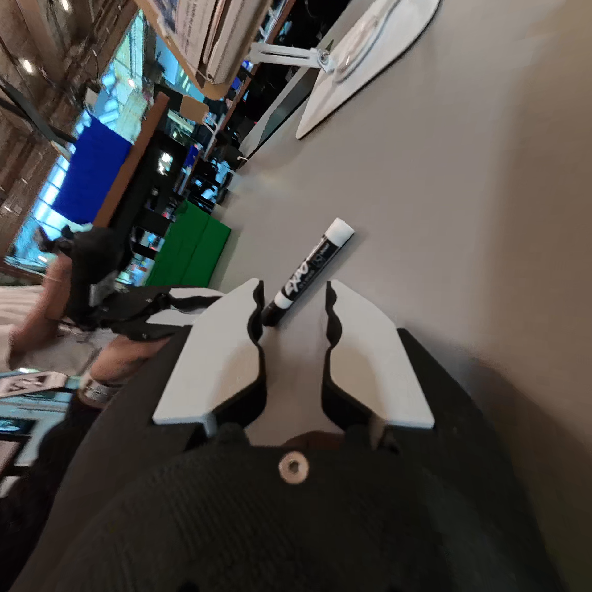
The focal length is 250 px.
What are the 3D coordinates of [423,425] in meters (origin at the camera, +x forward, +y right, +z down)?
(0.063, 0.032, 0.033)

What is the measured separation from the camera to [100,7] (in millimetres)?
4582

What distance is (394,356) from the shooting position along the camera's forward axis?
8.2 cm

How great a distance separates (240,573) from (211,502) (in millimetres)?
11

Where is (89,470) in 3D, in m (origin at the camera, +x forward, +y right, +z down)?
(0.053, -0.044, 0.037)

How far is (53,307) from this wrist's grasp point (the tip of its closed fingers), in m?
0.909

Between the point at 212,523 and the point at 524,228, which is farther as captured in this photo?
the point at 524,228

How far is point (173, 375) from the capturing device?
0.074 metres

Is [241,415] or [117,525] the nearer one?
[117,525]

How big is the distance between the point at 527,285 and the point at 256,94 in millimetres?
2362

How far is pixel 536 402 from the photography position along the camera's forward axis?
0.290 feet

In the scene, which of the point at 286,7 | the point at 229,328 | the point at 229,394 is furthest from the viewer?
the point at 286,7

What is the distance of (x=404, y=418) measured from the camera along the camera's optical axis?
64mm

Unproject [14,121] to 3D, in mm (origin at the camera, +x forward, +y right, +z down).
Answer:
(4049, -4587, -2853)

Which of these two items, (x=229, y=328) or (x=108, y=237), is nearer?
(x=229, y=328)

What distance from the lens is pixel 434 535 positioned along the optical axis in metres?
0.042

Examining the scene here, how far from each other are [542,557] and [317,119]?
1.395 ft

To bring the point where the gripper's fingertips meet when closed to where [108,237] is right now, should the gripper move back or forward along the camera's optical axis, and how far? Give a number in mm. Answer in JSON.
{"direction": "forward", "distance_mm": 103}

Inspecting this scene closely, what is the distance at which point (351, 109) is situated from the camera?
0.287 meters

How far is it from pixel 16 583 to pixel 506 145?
0.218 metres

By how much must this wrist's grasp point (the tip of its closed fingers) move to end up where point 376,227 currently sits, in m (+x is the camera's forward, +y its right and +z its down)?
(0.039, 0.060, -0.044)

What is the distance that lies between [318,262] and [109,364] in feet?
0.868

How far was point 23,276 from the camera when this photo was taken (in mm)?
4556

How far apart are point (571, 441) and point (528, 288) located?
55mm

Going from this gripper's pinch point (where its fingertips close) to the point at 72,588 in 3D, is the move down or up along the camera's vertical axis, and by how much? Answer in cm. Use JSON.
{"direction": "down", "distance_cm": 5.0}

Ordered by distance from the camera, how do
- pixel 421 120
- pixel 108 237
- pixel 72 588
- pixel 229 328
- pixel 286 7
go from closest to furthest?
pixel 72 588, pixel 229 328, pixel 421 120, pixel 108 237, pixel 286 7

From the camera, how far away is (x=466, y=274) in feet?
0.402
